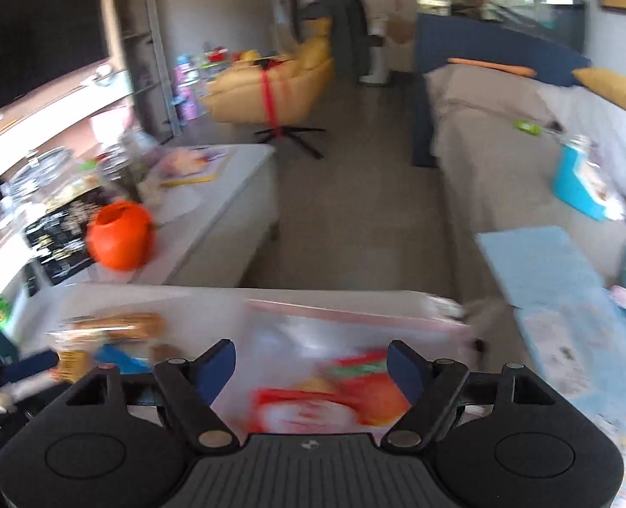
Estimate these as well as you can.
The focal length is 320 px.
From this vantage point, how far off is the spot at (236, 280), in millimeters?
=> ~911 mm
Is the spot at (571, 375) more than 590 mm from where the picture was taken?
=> No
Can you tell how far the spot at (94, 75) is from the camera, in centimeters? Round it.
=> ~153 cm
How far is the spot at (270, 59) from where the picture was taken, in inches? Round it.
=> ~59 in
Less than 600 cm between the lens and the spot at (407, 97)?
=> Yes
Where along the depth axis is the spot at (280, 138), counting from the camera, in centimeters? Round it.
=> ~213 cm
